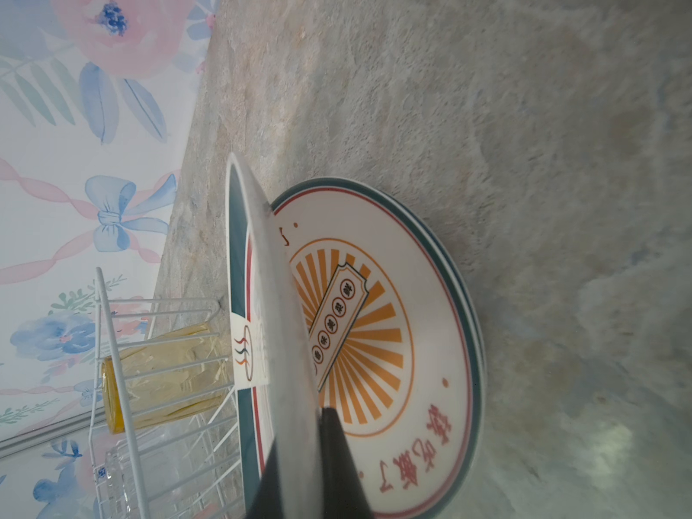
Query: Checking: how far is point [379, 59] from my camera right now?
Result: Depth: 0.167 m.
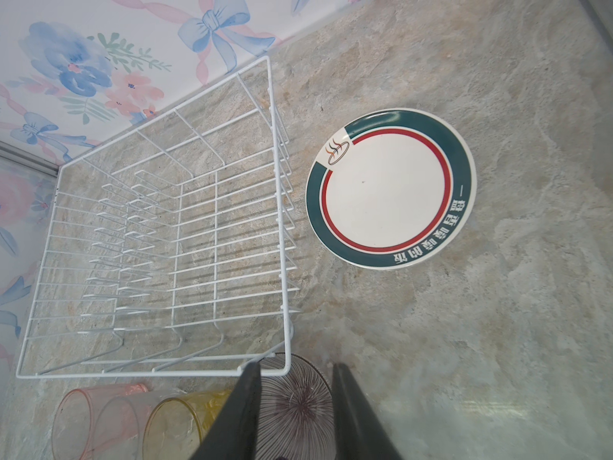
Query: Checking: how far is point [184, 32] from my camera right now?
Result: Depth: 0.471 m.
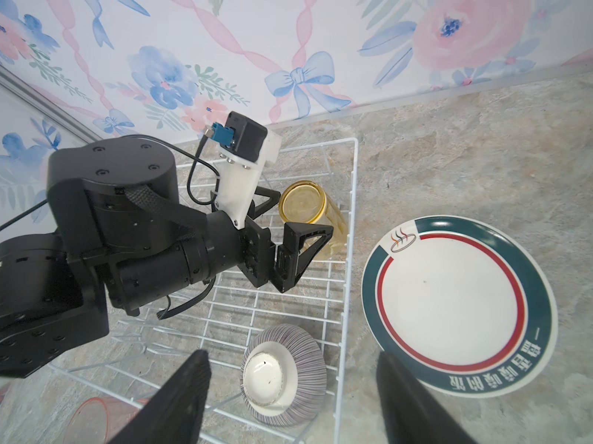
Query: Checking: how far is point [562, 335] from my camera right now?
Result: Depth: 0.263 m.
